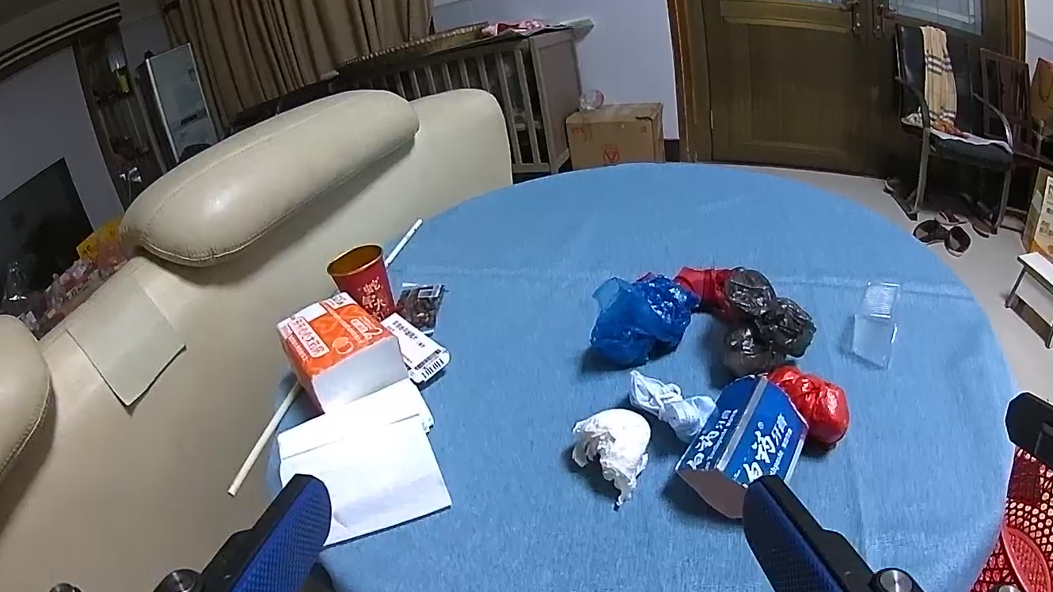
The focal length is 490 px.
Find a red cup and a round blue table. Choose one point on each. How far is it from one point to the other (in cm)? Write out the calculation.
Red cup: pixel (361, 276), depth: about 51.2 cm
Round blue table: pixel (574, 588), depth: about 27.7 cm
Gap across the image: about 31.2 cm
Depth gap = 51.2 - 27.7 = 23.5 cm
Total distance = sqrt(gap across the image^2 + depth gap^2) = sqrt(31.2^2 + 23.5^2) = 39.1 cm
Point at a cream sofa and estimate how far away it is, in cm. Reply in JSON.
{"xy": [177, 240], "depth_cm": 43.5}
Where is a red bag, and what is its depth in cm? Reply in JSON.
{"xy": [815, 400], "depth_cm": 30.9}
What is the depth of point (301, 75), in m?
2.892
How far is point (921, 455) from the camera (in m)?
0.286
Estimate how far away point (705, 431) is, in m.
0.316
